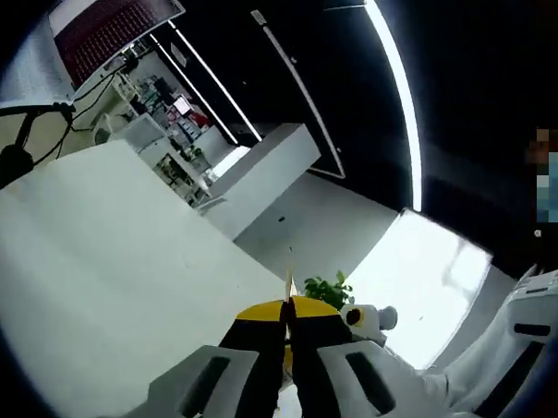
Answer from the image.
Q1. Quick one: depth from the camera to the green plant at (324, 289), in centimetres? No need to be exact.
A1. ~107 centimetres.

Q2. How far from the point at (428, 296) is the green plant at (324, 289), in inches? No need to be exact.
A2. ~73 inches.

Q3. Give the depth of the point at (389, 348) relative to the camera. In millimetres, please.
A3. ~1631 millimetres.

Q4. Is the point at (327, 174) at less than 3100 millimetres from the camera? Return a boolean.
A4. False

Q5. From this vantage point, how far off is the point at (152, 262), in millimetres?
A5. ~359 millimetres.

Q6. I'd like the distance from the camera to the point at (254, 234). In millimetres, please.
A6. ~3925 millimetres.

